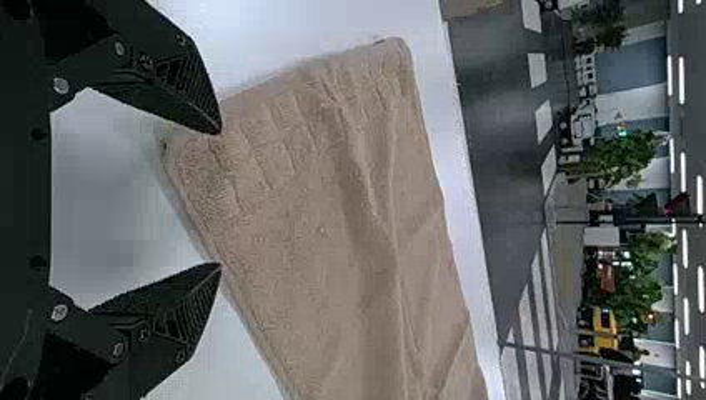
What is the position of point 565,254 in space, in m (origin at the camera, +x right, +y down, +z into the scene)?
(4.348, 1.143, 7.342)

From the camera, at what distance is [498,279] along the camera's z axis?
3.69 metres

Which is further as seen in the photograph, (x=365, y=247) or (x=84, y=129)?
(x=365, y=247)

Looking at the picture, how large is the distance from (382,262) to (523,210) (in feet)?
16.21

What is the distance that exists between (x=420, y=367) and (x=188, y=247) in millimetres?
303

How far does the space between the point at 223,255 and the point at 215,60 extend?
0.13 metres

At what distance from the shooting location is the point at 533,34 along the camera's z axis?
628.4cm

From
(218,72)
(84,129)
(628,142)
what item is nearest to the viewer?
(84,129)

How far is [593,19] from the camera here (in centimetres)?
1110.6

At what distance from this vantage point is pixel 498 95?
4.12 metres

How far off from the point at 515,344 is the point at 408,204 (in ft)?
13.88

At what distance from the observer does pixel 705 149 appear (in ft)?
25.71

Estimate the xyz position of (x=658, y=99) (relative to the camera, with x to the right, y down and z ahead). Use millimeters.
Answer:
(9396, -3056, 10981)

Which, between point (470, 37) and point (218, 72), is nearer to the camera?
point (218, 72)

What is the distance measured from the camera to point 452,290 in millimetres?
489

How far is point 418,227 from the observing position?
437 mm

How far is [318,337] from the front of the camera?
30.4cm

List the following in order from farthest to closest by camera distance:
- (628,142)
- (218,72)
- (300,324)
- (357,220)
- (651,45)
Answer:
(651,45) → (628,142) → (357,220) → (300,324) → (218,72)

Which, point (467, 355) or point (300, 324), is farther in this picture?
point (467, 355)

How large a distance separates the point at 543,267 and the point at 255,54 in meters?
6.27

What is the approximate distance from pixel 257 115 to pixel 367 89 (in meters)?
0.14

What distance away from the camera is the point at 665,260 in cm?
979.9

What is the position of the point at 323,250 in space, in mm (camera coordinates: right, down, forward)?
(-25, 45, 312)
